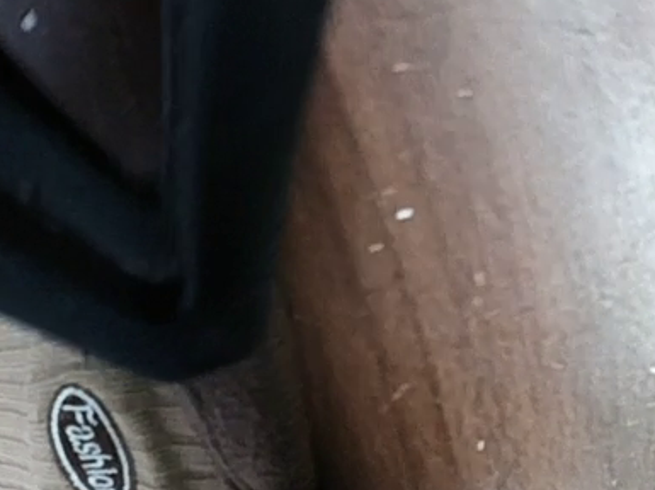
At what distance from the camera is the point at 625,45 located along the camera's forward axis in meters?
0.071

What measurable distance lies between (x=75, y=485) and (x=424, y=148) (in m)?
0.090

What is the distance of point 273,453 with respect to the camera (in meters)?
0.091

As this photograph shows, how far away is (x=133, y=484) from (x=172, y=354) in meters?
0.047

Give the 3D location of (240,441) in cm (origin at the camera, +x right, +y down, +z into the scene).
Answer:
(-1.4, 3.3, 9.1)

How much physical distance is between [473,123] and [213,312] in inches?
1.74

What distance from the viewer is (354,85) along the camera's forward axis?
0.080 m

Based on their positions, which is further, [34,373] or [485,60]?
[34,373]

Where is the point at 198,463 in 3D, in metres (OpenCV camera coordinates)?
(-0.022, 0.039, 0.094)

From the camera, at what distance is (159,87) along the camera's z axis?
8.6 centimetres

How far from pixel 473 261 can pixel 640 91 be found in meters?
0.035

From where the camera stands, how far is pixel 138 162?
8.9cm

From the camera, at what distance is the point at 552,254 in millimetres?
80

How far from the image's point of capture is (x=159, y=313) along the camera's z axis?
6.2 cm

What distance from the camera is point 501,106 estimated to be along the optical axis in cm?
7.7

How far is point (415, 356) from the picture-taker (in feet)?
0.286

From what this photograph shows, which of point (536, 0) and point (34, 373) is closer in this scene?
point (536, 0)

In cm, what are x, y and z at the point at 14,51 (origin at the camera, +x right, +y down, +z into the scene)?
(-5.7, -3.5, 9.0)

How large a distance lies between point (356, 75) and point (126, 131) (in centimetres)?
3.9
